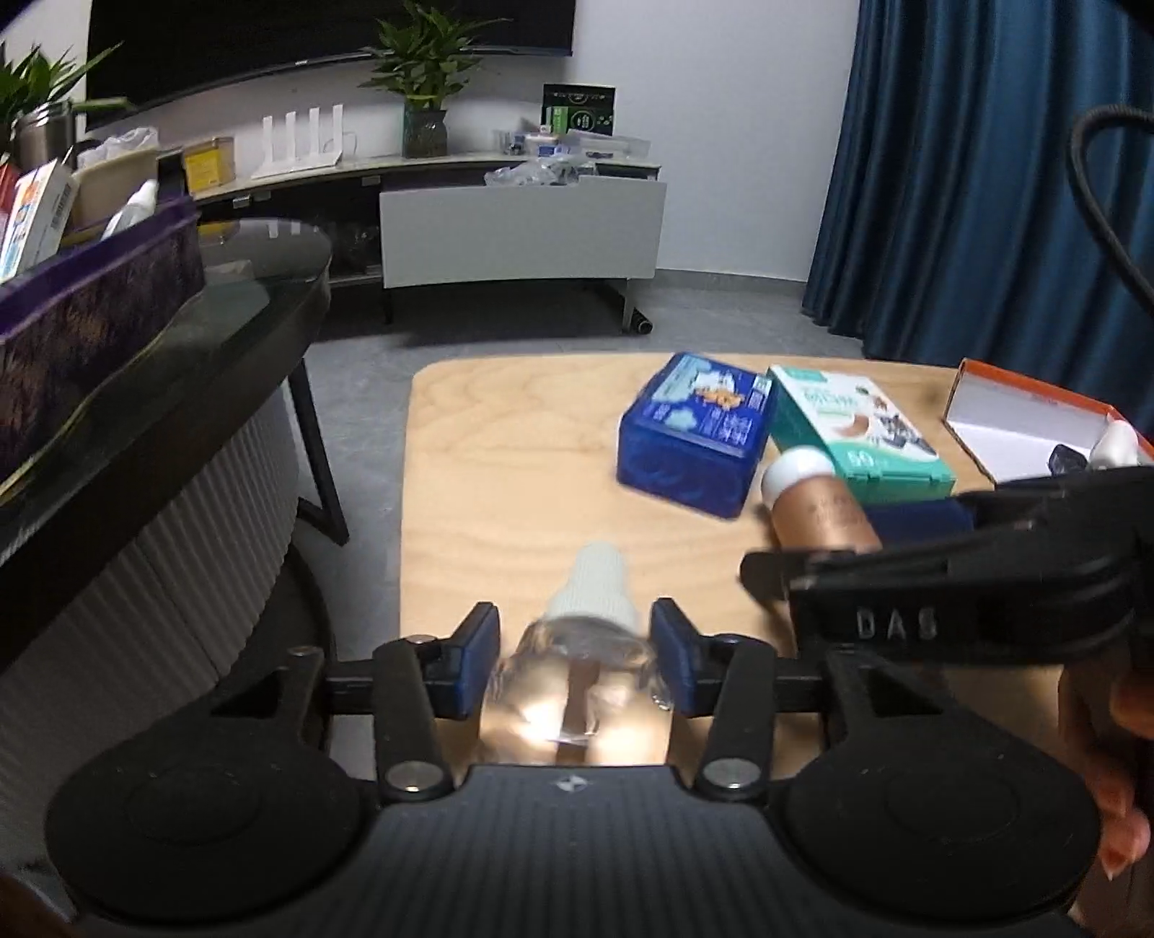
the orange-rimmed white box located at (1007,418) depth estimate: 29 centimeters
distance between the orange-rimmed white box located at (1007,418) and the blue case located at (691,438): 28 centimeters
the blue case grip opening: 5 centimeters
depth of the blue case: 20 centimeters
